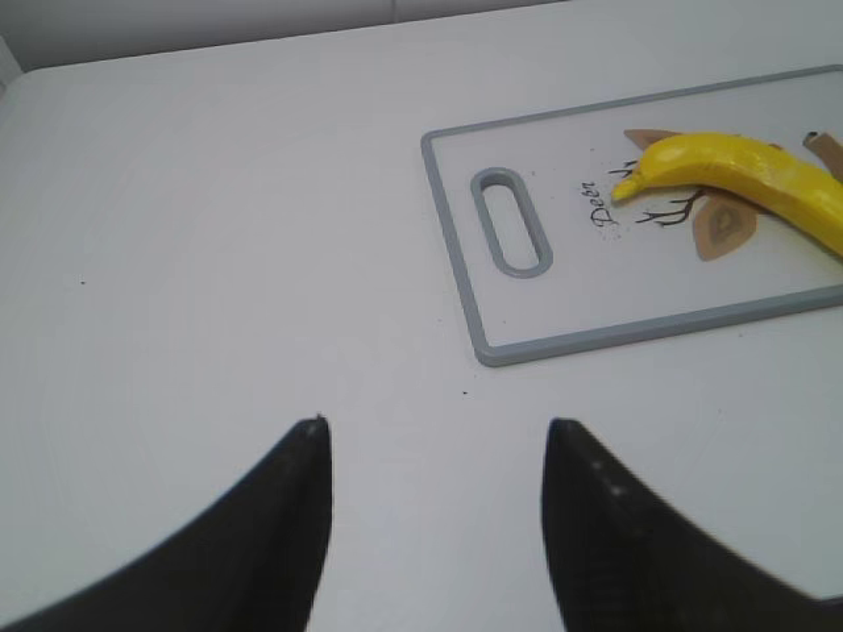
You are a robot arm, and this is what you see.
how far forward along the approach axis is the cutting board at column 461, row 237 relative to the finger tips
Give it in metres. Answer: 0.338 metres
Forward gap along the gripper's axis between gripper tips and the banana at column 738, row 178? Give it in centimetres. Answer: 33.8 centimetres
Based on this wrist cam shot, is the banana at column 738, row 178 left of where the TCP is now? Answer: no
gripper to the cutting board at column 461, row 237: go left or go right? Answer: right
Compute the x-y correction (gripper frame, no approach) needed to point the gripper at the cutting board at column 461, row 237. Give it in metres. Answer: right by 0.022 metres, down by 0.047 metres
